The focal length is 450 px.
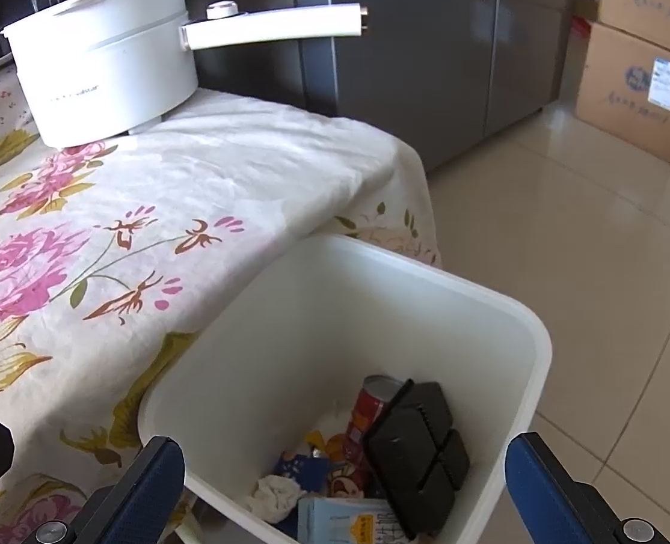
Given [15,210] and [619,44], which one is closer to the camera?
[15,210]

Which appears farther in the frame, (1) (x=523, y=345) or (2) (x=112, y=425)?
(1) (x=523, y=345)

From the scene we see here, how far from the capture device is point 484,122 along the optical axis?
2.973 feet

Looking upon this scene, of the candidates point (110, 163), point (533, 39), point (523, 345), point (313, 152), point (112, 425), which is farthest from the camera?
point (533, 39)

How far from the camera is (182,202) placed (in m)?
0.342

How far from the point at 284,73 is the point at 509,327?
1.679ft

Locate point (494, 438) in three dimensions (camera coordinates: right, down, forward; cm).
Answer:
(14.1, 14.6, 36.0)

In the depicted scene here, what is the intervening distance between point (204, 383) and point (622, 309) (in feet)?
2.188

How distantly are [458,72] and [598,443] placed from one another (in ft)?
2.160

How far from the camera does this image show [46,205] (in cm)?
37.5

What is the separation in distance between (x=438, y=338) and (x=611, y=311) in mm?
458

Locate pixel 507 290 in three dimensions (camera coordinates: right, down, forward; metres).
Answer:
(0.275, 0.026, 0.680)

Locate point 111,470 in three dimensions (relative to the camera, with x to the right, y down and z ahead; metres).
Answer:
(-0.154, 0.131, 0.256)

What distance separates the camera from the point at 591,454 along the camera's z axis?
1.548 feet

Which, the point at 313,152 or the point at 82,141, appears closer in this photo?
the point at 313,152

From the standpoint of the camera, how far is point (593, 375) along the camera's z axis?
0.556 meters

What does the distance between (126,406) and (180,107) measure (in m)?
0.392

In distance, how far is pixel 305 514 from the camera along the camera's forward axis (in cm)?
34.0

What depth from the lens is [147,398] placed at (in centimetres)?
25.7

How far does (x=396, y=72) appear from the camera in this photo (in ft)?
2.079

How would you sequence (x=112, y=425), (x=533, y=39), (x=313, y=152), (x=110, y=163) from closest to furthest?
(x=112, y=425)
(x=313, y=152)
(x=110, y=163)
(x=533, y=39)

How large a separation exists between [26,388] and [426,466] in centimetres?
30.7

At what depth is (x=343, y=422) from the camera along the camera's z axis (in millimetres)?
517
